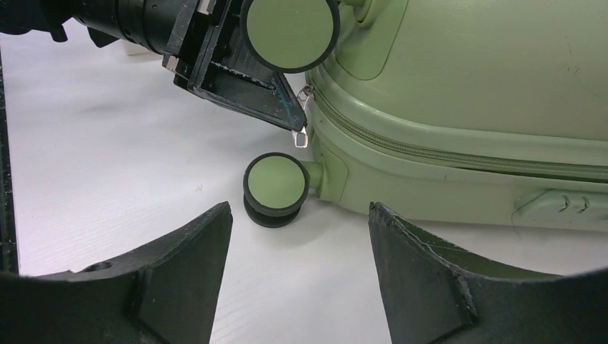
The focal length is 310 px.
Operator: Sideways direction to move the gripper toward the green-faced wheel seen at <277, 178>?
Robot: left
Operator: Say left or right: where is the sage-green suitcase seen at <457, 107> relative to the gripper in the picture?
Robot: right
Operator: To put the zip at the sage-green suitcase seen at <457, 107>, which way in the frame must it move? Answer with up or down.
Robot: up
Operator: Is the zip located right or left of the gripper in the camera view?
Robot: right
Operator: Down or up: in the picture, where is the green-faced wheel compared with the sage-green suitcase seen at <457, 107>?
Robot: down
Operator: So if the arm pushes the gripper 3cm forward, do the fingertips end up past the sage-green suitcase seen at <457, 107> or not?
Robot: no
